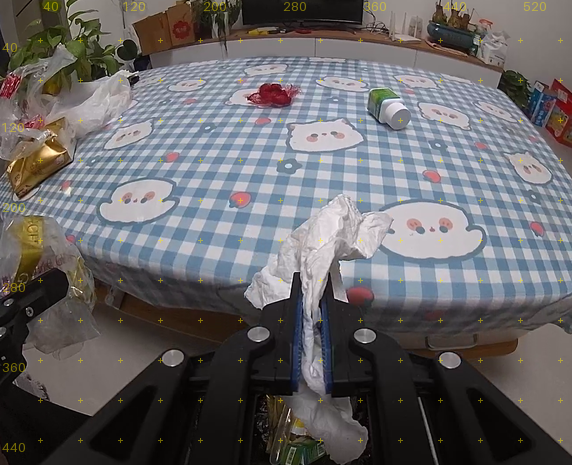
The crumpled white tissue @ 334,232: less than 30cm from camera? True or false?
true
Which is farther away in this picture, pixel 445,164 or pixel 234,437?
My answer is pixel 445,164.
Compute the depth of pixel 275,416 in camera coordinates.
Pixel 275,416 sits about 46.7cm away.
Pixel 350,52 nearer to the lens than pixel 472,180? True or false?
false
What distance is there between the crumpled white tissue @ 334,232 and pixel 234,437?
I'd say 9.2cm.
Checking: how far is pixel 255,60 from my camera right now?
59.9cm from the camera.
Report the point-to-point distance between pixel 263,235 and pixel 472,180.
Roughly 26.8cm in a straight line.
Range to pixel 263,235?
Roughly 25.7cm from the viewpoint.
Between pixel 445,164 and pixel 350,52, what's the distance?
130.5cm
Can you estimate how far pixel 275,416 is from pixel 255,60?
Around 82.5cm.
